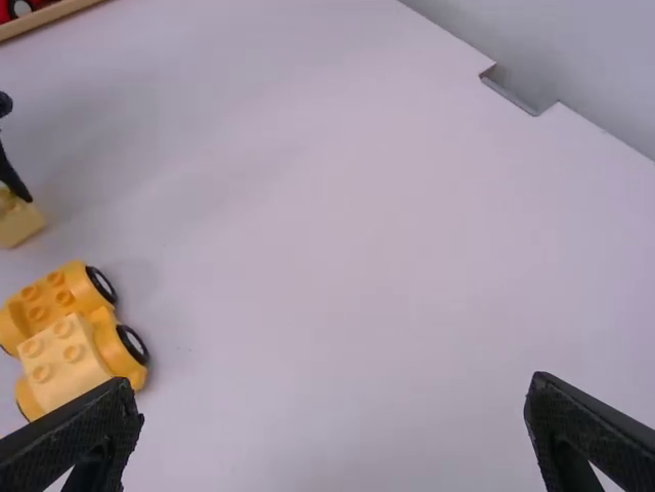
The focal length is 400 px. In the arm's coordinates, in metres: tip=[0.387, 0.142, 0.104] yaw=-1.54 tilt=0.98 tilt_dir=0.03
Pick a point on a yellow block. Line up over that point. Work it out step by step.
Yellow block: at (63, 361)
Spot straight below the gripper: (335, 446)
Gap right in the image ≈ -0.137 m
Gap up in the image ≈ 0.037 m
Image right, in the arm's axes = (cos(yaw), sin(yaw)) = (cos(-1.54), sin(-1.54)) = (0.031, -1.000)
Image up, in the arm's axes = (-sin(yaw), cos(yaw)) = (1.000, 0.031)
Move = gap right × image right + gap up × image up = -0.137 × (0.031, -1.000) + 0.037 × (1.000, 0.031) = (0.033, 0.138) m
Goal = tip + move = (0.387, 0.142) + (0.033, 0.138) = (0.420, 0.280) m
Distance to move = √(0.033² + 0.138²) = 0.142 m
Lined up already (within 0.02 m)? 0.142 ≥ 0.02, so no
